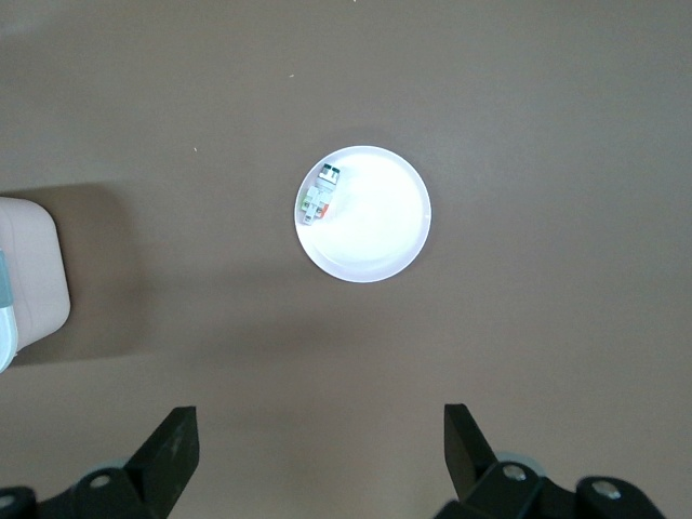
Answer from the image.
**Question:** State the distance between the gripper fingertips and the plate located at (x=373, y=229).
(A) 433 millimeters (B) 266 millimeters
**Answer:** A

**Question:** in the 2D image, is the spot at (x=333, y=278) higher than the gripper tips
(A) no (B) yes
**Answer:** B

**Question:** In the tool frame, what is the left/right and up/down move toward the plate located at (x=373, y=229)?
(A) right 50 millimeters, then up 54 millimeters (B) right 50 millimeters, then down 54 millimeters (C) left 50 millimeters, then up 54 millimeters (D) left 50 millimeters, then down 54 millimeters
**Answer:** A

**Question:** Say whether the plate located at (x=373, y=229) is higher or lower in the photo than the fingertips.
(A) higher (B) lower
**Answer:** A

